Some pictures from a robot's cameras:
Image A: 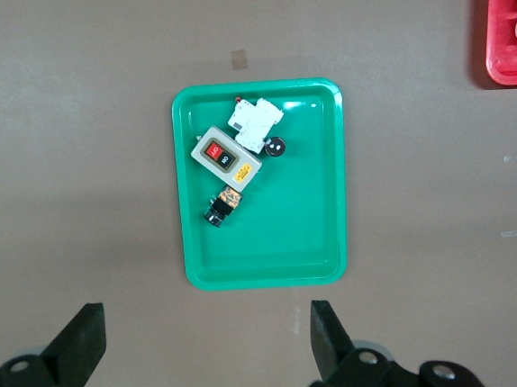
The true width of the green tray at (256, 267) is 264 mm.
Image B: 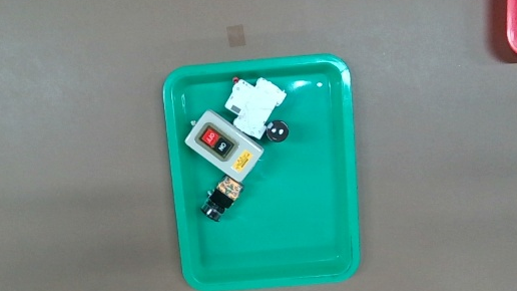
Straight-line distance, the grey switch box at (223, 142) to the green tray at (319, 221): 194 mm.
